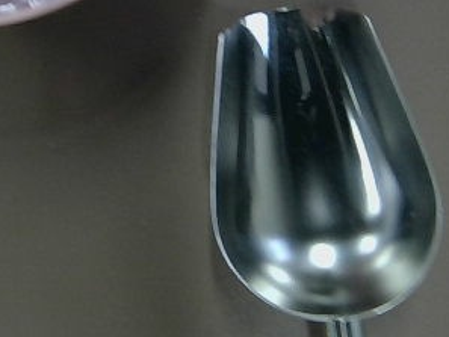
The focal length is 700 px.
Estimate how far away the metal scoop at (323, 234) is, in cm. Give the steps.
Real size ≈ 9.7 cm
Opposite edges: (216, 234), (437, 234)
Apparent size = 437 - 216 = 221 px
Distance from the camera = focal length · real size / apparent size = 700 · 9.7 / 221 = 30.7 cm
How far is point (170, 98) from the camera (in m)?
0.358
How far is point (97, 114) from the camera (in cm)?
36.1
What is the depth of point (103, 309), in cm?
35.7
